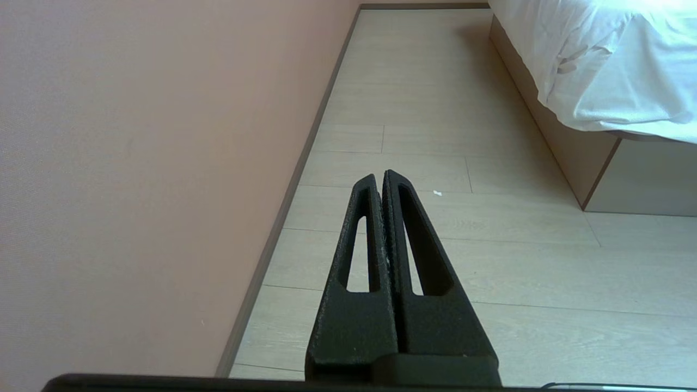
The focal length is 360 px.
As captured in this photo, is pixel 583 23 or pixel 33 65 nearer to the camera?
pixel 33 65

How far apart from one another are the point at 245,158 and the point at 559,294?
2.547ft

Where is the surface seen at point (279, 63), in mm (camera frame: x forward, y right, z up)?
(931, -187, 363)

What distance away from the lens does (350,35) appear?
2201mm

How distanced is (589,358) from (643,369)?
9.3cm

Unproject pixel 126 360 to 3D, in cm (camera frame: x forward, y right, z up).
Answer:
(42.3, -27.1, -19.2)

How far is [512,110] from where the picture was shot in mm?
1443

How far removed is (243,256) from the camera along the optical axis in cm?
75.9

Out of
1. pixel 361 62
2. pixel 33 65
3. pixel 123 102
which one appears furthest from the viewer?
pixel 361 62

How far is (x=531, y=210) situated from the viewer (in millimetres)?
1020

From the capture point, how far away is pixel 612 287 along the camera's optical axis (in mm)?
825

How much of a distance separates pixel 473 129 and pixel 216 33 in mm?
1028

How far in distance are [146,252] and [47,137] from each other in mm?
186

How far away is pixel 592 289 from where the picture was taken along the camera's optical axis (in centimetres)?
82.0

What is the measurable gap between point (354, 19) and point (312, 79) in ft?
4.312

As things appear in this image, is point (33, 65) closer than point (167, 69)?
Yes

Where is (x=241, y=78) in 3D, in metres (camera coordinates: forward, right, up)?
(0.704, -0.218, 0.247)

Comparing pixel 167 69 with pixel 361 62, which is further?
pixel 361 62

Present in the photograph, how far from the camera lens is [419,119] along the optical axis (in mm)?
1421

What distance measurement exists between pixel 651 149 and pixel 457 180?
0.482 meters

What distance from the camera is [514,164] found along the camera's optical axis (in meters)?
1.181

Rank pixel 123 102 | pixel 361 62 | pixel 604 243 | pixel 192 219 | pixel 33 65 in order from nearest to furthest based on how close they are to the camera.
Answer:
pixel 33 65
pixel 123 102
pixel 192 219
pixel 604 243
pixel 361 62

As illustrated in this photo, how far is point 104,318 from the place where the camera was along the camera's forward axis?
0.385m
